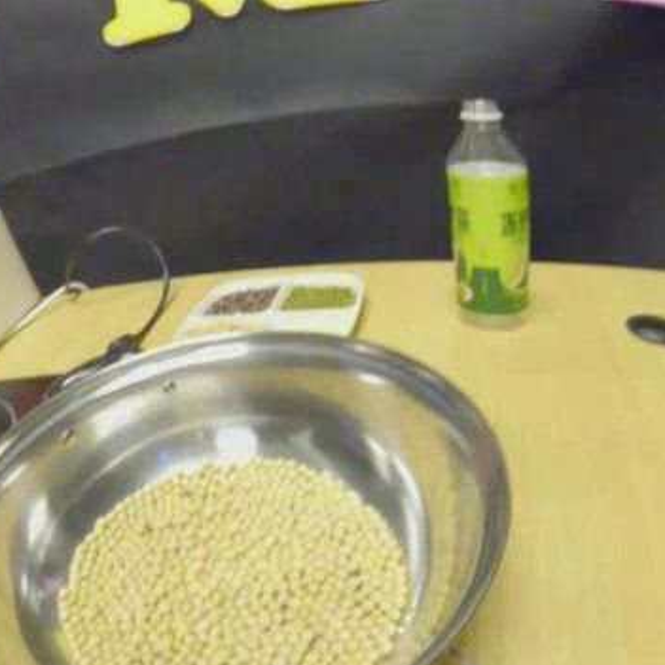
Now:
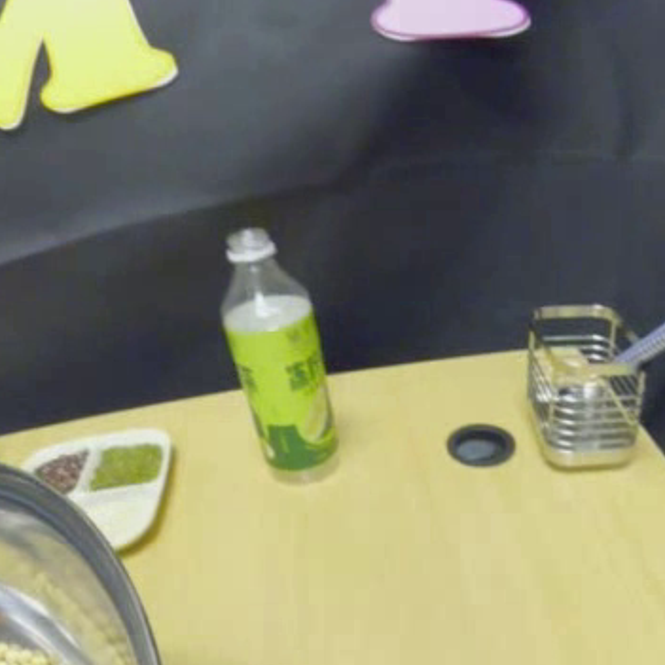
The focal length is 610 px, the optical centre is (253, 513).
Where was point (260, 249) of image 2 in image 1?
[490, 112]
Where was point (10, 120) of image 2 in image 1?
[229, 9]
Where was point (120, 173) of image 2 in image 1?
[332, 63]
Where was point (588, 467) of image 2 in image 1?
out of view
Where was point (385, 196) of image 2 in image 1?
[577, 120]
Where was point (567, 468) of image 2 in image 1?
out of view
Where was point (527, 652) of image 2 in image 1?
out of view
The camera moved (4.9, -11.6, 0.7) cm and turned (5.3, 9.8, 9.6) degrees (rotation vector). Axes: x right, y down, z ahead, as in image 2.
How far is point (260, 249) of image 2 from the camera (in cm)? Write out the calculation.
Same point in image 1: (490, 112)
Lens distortion: too large to triangulate
Estimated depth ≈ 36.5 cm
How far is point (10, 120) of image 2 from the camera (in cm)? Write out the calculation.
Same point in image 1: (229, 9)
Lens distortion: too large to triangulate
Estimated depth ≈ 50.3 cm
